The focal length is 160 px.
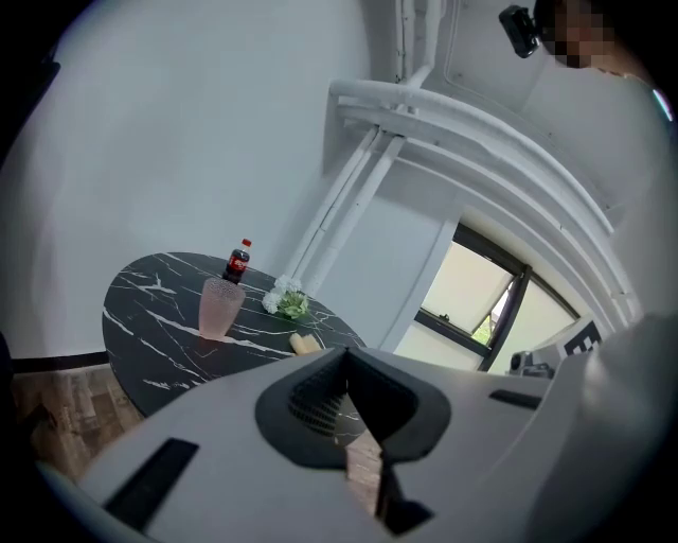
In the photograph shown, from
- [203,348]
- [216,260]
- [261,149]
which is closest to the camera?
[203,348]

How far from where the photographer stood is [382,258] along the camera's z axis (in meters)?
1.05

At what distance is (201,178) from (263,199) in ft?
1.26

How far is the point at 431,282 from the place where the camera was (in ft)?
3.18

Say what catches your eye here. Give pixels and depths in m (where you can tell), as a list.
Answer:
- cup (220,309): 0.229 m
- flowers (287,301): 0.490 m
- table (148,351)
- sponge (305,342): 0.377 m
- bottle (237,261): 0.448 m

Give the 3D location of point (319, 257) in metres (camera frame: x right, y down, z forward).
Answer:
(-0.128, -0.080, 0.953)

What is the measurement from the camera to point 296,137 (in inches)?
31.33

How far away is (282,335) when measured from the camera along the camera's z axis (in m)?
0.39

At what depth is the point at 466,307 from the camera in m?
1.32

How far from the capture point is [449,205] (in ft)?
3.22

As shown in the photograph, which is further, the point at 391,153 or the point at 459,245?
the point at 459,245

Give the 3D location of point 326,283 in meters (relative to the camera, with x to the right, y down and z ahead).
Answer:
(-0.097, 0.092, 1.100)

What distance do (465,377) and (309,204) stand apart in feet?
4.30

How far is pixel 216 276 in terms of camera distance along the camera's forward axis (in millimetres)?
466

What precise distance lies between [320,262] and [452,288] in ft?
4.25

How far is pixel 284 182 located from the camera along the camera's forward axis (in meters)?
0.93

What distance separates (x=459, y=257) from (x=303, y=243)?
142.1 centimetres

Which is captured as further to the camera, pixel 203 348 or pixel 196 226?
pixel 196 226
